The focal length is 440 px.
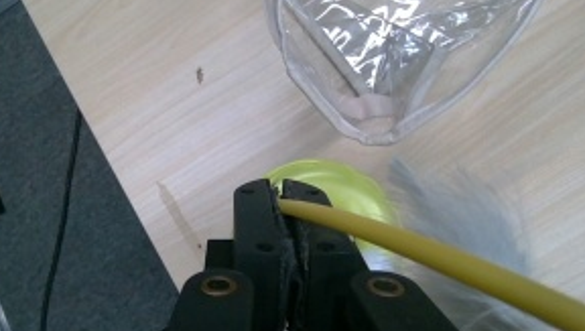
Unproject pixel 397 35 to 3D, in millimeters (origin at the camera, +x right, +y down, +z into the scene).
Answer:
(86, -108, 390)

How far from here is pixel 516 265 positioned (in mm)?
346

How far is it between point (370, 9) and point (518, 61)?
0.125 meters

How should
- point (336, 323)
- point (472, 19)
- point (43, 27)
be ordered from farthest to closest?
point (43, 27) > point (472, 19) > point (336, 323)

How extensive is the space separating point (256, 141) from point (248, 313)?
317 mm

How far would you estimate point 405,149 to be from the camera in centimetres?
37.0

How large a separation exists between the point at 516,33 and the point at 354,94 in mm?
133

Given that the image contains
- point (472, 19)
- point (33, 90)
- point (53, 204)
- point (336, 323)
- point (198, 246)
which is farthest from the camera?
point (33, 90)

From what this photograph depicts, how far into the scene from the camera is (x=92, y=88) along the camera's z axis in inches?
15.79

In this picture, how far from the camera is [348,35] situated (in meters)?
0.391

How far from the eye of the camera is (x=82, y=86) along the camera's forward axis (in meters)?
0.402

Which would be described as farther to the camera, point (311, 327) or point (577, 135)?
point (577, 135)

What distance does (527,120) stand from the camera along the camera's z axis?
36.9 centimetres

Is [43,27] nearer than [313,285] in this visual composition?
No

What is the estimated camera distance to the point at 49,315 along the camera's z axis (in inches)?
38.43

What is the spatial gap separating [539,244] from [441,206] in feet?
0.241

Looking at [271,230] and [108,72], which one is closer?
[271,230]

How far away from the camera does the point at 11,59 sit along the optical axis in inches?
44.15

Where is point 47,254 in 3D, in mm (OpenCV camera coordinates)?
(-600, 218, 1004)

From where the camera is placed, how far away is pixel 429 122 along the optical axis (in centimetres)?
37.4

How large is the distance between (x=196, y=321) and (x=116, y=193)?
1042 millimetres

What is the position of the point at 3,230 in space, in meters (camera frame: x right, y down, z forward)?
(-0.731, 0.163, 1.024)

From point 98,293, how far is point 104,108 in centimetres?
74.0
